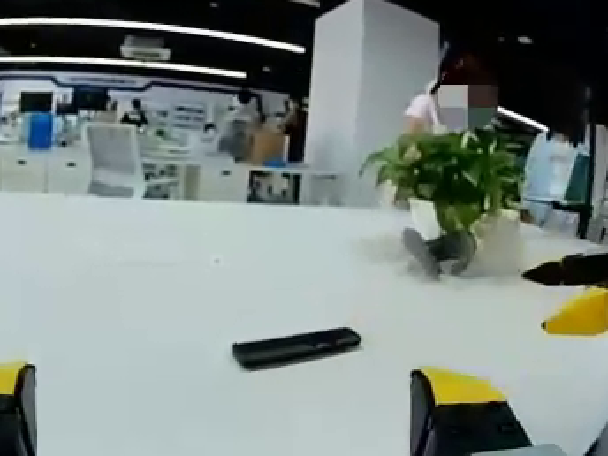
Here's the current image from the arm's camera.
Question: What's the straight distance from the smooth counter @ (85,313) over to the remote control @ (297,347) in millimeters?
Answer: Roughly 254 mm.

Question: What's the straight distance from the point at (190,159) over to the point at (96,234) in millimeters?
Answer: Roughly 2303 mm.

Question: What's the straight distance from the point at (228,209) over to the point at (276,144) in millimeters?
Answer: Roughly 2201 mm.

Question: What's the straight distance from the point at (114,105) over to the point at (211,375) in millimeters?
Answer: Roughly 5445 mm.

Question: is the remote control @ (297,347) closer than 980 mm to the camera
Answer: yes

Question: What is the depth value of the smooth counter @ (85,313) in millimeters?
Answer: The depth is 388 mm.

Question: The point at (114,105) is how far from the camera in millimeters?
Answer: About 4697 mm from the camera.

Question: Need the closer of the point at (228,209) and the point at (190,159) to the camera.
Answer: The point at (228,209) is the nearer one.

